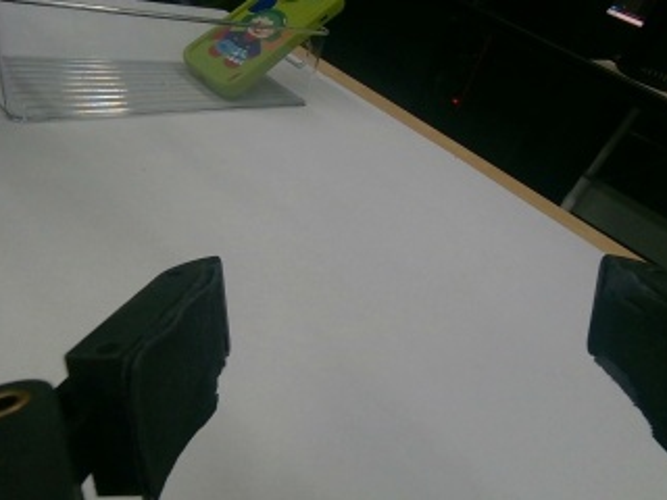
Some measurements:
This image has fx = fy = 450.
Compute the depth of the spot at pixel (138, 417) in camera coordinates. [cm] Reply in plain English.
Looking through the camera, the spot at pixel (138, 417) is about 6.2 cm away.

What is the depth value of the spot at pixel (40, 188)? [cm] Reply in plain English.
The spot at pixel (40, 188) sits 25.3 cm from the camera.

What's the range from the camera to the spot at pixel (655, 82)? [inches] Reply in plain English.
The camera sees the spot at pixel (655, 82) at a depth of 40.5 in.

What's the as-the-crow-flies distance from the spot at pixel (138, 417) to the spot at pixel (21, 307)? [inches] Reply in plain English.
The Euclidean distance from the spot at pixel (138, 417) to the spot at pixel (21, 307) measures 6.6 in.

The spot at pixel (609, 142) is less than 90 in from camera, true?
yep

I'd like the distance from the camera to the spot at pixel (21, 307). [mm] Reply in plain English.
Seen from the camera, the spot at pixel (21, 307) lies at a depth of 195 mm.

